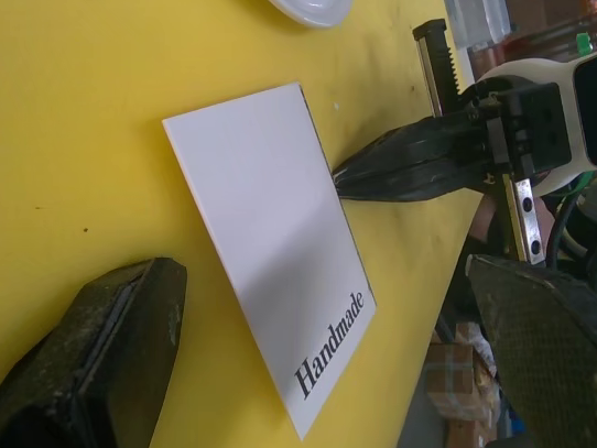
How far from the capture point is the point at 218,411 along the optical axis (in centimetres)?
9.4

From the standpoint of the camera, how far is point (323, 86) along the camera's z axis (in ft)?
0.560

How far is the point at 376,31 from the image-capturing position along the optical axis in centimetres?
23.1

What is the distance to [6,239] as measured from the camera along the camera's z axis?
0.232 feet

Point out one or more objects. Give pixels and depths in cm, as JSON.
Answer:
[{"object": "box", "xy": [264, 212], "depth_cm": 10.9}]

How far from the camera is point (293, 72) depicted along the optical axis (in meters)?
0.151

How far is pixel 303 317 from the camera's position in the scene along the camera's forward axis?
116 millimetres

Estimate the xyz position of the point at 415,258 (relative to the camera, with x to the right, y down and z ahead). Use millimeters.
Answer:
(59, 17, 221)

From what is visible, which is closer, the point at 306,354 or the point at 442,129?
the point at 306,354

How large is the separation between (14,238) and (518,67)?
0.196m

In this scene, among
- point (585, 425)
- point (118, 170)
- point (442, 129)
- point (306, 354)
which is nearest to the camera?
point (585, 425)

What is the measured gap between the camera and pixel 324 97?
0.169 meters

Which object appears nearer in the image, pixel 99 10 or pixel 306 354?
pixel 99 10

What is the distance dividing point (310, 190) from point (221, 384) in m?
0.063

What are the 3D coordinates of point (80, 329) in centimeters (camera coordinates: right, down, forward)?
(-3.2, 1.5, 6.2)

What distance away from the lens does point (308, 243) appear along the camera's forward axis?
12.6 centimetres

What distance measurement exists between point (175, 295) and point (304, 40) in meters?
0.118

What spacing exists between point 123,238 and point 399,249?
14.4cm
